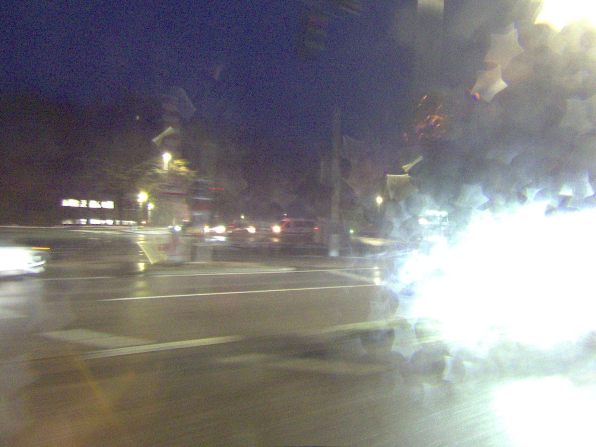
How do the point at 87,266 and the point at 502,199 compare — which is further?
the point at 502,199

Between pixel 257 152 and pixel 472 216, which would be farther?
pixel 257 152

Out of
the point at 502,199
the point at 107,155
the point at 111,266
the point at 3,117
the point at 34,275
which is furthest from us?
the point at 3,117

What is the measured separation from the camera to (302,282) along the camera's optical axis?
928 cm

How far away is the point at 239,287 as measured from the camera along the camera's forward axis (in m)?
8.75

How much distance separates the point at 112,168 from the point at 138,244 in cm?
3883

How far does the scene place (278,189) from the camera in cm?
5431

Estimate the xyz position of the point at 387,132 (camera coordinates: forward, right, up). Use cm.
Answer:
(517, 128, 125)

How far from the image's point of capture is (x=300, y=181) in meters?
60.6

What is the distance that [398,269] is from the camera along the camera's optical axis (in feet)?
16.7

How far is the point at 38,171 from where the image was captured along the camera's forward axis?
140 feet

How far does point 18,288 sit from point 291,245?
61.3 ft

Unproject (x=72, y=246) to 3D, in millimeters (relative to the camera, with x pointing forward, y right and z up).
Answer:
(18649, -11115, -1069)

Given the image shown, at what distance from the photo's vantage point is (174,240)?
12.4 m

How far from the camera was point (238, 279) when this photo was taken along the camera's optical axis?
9.92 metres

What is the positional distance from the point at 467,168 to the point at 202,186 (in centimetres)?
3902

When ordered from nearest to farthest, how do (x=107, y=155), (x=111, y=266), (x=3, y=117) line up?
(x=111, y=266), (x=107, y=155), (x=3, y=117)

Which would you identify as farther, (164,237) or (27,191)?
(27,191)

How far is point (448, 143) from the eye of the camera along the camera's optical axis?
4814mm

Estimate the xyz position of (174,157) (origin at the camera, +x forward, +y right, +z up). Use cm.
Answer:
(1254, -414, 213)

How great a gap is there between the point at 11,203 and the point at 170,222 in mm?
39085

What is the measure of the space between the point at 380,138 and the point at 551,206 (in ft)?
182

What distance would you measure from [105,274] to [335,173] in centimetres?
1274
